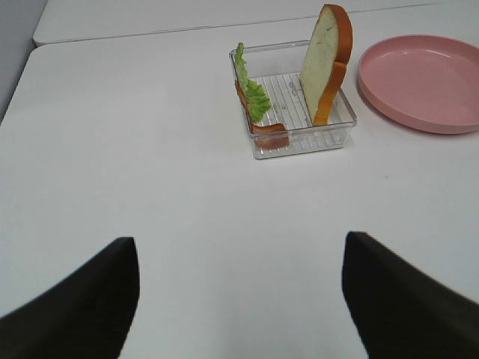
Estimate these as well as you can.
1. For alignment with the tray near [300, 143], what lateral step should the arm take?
8.3 centimeters to the right
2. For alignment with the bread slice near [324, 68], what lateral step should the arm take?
11.4 centimeters to the right
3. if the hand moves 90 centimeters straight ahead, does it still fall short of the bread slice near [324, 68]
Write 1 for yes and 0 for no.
0
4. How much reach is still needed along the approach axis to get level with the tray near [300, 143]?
33.8 centimeters
